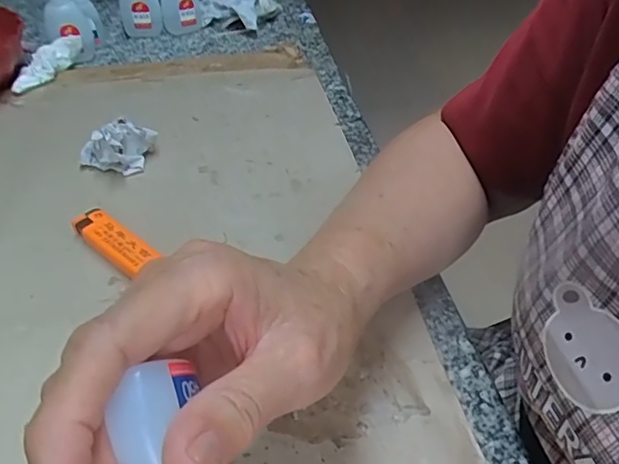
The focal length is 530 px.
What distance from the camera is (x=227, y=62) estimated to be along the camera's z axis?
0.571 metres

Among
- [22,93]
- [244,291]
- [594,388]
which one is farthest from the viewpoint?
[22,93]

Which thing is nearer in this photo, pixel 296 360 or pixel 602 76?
pixel 296 360

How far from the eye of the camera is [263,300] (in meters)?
0.173

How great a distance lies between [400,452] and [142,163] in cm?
29.0

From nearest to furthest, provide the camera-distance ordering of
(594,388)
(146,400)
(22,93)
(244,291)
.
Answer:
1. (146,400)
2. (244,291)
3. (594,388)
4. (22,93)

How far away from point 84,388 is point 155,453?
1.02 inches

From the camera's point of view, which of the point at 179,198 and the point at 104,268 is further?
the point at 179,198

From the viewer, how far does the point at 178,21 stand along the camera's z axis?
646 mm

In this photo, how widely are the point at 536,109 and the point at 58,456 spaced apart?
0.267 meters

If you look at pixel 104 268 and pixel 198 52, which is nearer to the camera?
pixel 104 268

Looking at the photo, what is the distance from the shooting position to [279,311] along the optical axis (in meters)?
0.177

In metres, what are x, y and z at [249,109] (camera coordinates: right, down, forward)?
(-0.056, -0.115, 0.499)

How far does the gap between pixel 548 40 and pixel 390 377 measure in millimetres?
191

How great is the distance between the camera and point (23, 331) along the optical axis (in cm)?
30.7

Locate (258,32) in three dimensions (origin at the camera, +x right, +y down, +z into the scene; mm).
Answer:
(-61, -241, 641)

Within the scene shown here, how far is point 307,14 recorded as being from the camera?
0.697 meters

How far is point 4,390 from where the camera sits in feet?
0.908

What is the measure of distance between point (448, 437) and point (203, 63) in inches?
18.26

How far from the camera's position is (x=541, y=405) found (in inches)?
8.99

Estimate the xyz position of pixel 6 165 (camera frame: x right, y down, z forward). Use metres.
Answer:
(-0.252, -0.055, 0.442)

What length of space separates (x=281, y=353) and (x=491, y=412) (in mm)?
162

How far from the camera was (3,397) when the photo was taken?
0.274 metres
